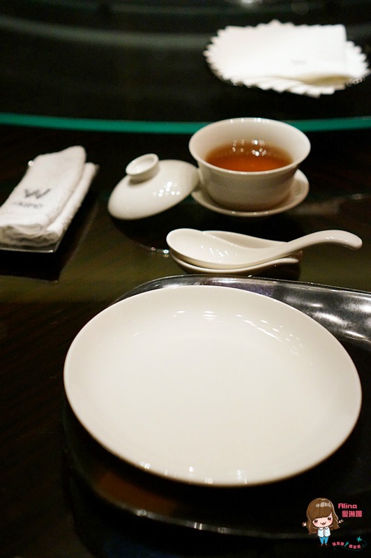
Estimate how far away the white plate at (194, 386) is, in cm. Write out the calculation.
Edge pixels: (63, 386), (360, 386)
Physical span across the view ≈ 17.5 cm
Span in the image = 360 − 63 = 297 px
Focal length ≈ 810 px
Depth = focal length × physical span / span in the image = 810 × 17.5 / 297 = 47.7 cm
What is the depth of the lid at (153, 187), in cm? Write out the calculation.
Edge pixels: (107, 210), (198, 170)
Physical span across the view ≈ 8.2 cm
Span in the image = √((198 − 107)² + (210 − 170)²) = 99 px
Depth = focal length × physical span / span in the image = 810 × 8.2 / 99 = 67.1 cm
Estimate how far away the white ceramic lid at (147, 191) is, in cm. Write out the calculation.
Edge pixels: (107, 205), (197, 169)
Physical span across the view ≈ 8.0 cm
Span in the image = √((197 − 107)² + (205 − 169)²) = 97 px
Depth = focal length × physical span / span in the image = 810 × 8.0 / 97 = 66.8 cm
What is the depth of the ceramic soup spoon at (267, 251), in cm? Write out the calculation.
Edge pixels: (166, 244), (361, 246)
Physical span across the view ≈ 14.2 cm
Span in the image = √((361 − 166)² + (246 − 244)²) = 195 px
Depth = focal length × physical span / span in the image = 810 × 14.2 / 195 = 59.0 cm
